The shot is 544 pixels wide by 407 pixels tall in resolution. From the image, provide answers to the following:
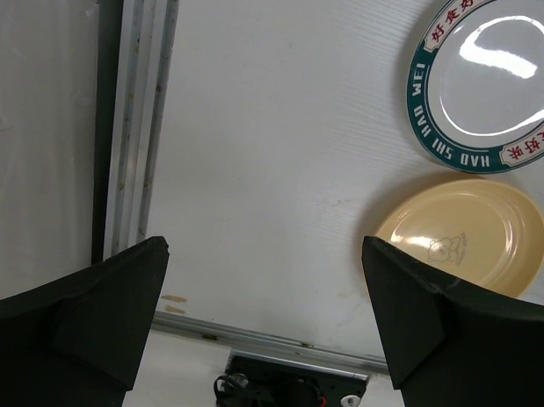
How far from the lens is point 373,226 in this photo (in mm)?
383

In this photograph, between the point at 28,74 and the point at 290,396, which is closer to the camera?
the point at 28,74

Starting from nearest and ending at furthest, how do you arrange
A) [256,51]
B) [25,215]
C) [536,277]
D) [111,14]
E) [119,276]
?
[119,276] < [256,51] < [111,14] < [25,215] < [536,277]

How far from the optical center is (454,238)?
376 mm

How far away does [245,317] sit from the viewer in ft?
1.447

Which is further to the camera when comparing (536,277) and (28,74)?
(536,277)

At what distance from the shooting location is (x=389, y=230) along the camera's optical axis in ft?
1.229

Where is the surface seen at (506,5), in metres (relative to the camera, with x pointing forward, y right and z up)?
(0.287, 0.198, 0.167)

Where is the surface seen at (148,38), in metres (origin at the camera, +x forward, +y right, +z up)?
(0.319, -0.114, 0.154)

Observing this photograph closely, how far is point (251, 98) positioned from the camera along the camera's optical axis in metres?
0.326

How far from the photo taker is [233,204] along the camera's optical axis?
373 millimetres

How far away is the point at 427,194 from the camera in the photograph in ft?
1.151

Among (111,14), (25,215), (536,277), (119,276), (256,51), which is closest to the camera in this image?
(119,276)

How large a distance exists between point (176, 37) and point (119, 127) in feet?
0.387

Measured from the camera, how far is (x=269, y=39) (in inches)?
11.99

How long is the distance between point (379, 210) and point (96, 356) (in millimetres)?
329

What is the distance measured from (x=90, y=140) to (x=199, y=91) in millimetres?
151

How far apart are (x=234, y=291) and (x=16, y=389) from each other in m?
0.363

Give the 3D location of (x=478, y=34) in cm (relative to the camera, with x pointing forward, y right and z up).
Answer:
(29.6, 18.0, 14.8)

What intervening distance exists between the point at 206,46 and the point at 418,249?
0.307m

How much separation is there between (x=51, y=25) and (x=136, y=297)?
31.1 cm

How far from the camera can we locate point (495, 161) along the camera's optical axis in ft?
1.103

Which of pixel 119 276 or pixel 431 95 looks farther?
pixel 431 95
